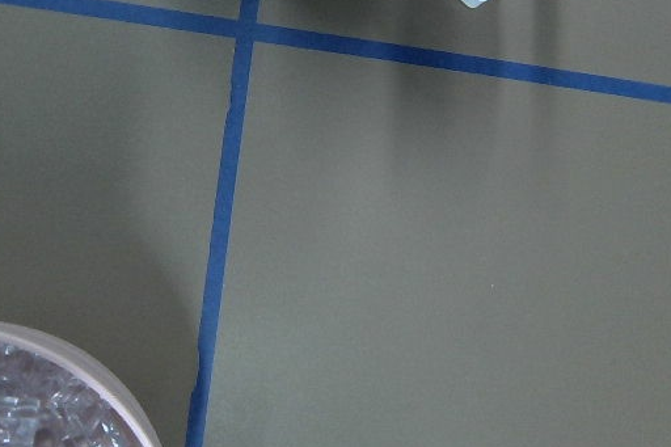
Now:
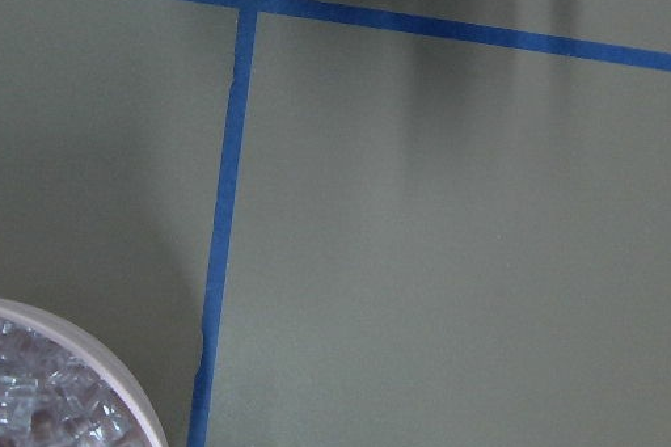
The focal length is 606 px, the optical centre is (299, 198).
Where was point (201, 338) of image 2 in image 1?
[197, 357]
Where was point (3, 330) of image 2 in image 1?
[6, 352]
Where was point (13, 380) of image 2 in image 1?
[15, 401]
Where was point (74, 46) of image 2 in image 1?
[74, 73]
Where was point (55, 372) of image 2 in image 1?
[57, 393]
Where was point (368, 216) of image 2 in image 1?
[359, 238]
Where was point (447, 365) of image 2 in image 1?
[435, 381]
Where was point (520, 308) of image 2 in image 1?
[505, 326]
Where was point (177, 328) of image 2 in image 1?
[174, 347]
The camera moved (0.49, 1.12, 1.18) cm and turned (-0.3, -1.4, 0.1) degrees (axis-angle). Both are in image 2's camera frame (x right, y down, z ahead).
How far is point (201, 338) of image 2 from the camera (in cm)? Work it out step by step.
In image 1: (197, 357)
Lens distortion: small
Corrected for the turn = (197, 357) rotated by (0.3, 1.4, -0.1) degrees = (213, 353)
Shift in y = 353 - 338 = 15 px
Pixels from centre = 353 - 198 = 155 px
Depth = (focal length · move down - pixels from centre · move ahead) / shift = (606 · 1.12 - 155 · 1.18) / 15 = (678.72 - 182.9) / 15 = 495.82 / 15 = 33.1 cm
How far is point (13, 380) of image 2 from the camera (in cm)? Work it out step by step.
In image 1: (15, 401)
Lens distortion: small
Corrected for the turn = (15, 401) rotated by (0.3, 1.4, -0.1) degrees = (34, 396)
Shift in x = 34 - 13 = 21 px
Pixels from centre = 34 - 299 = -265 px
Depth = (focal length · move right - pixels from centre · move ahead) / shift = (606 · 0.49 - (-265) · 1.18) / 21 = (296.94 - (-312.7)) / 21 = 609.64 / 21 = 29.0 cm
